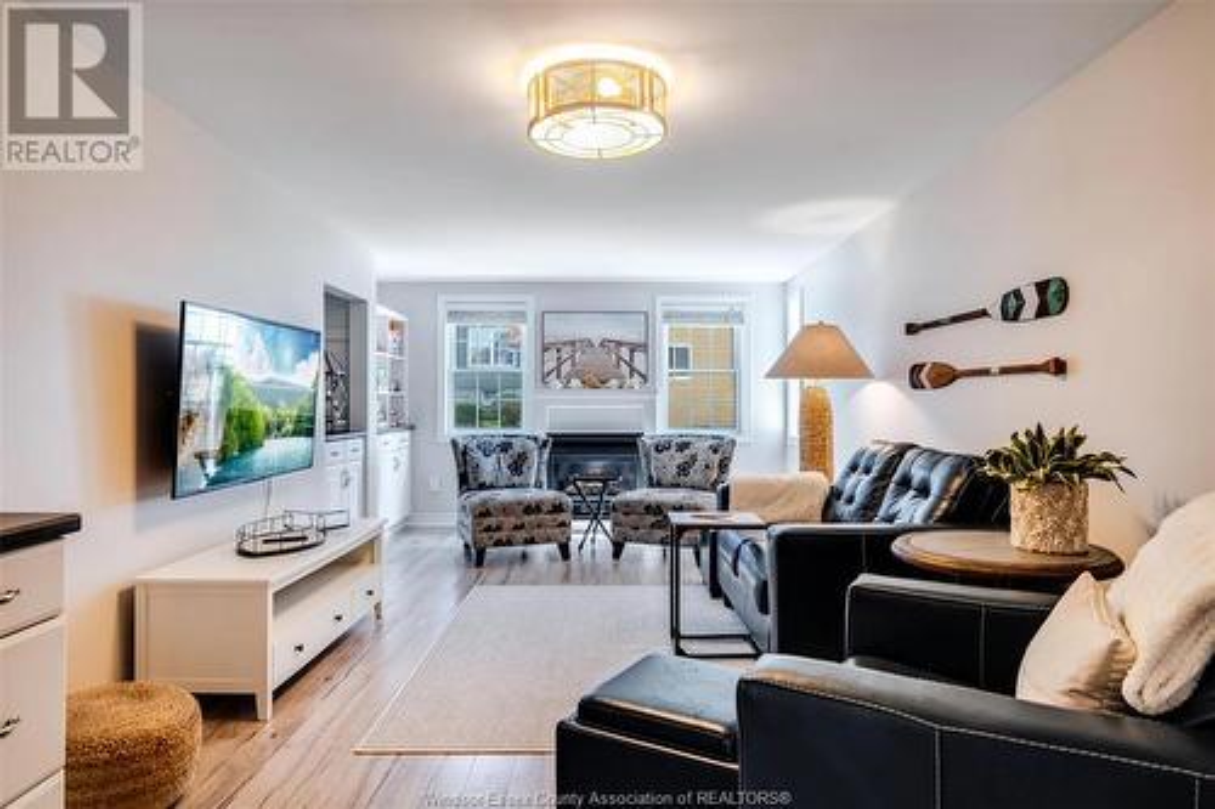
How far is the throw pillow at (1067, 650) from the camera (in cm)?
129.6
